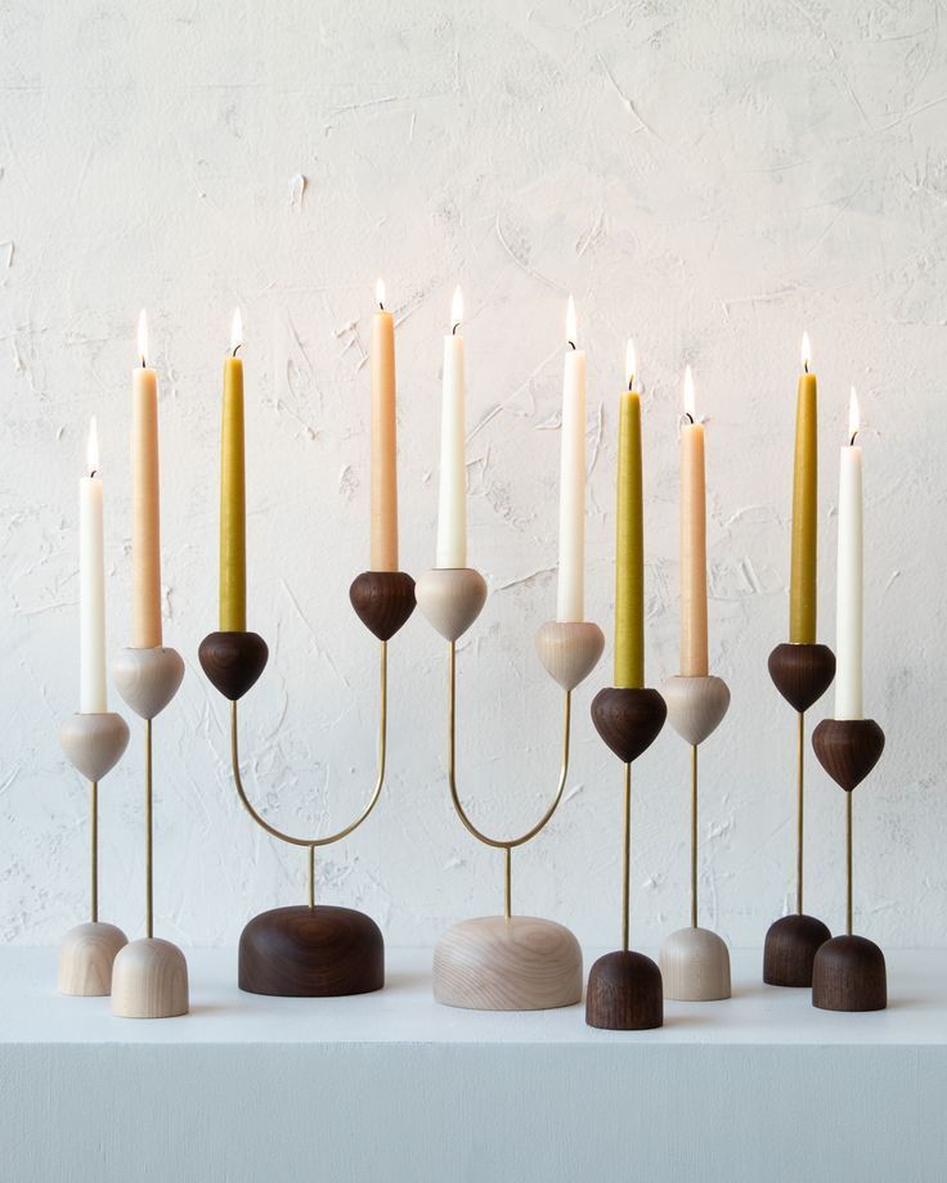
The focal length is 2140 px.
### What depth does the camera see the brass rod at pixel (149, 827) at? Tell me briefly.
1.63 m or so.

### What depth does the camera see the heart-shaped wooden candle cup at pixel (848, 749) at? Tell me briefly.
1.62 m or so.

### What depth does the camera see the cream taper candle at pixel (144, 502) at? Tell me briefly.
1.63 m or so.

### What depth does the camera see the lit candle at pixel (628, 541) at? Tell me briefly.
1.55 m or so.

### What depth does the camera see the candle holder at pixel (506, 938) at? Tell me briefly.
1.62 m or so.

### What depth does the camera see the brass stem at pixel (453, 774) at? Tell me briefly.
1.65 m or so.

### Which item takes up more length in the real world, the candle holder at pixel (506, 938) or the brass rod at pixel (149, 827)? Answer in a sentence.
bigger is the candle holder

### Tell me how wide the heart-shaped wooden candle cup at pixel (848, 749) is. Tell me briefly.
roughly 0.05 m

